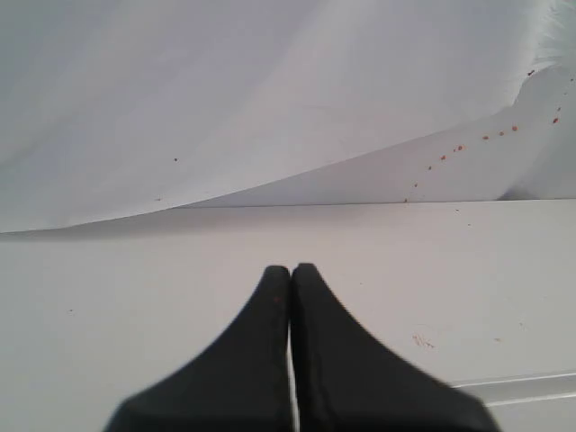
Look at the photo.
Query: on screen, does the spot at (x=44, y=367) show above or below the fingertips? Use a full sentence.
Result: The spot at (x=44, y=367) appears below the fingertips in the image.
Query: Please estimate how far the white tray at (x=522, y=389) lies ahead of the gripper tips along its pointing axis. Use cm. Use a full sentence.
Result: Depth-wise, along the approach, the white tray at (x=522, y=389) lies in front of the fingers by 19.6 cm.
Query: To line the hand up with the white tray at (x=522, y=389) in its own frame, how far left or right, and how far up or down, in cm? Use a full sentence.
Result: The in-plane displacement from the gripper axis to the white tray at (x=522, y=389) amounts to 19.8 cm right and 21.4 cm down.
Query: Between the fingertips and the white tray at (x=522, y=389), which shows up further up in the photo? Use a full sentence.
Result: In the photo, the fingertips appear further up.
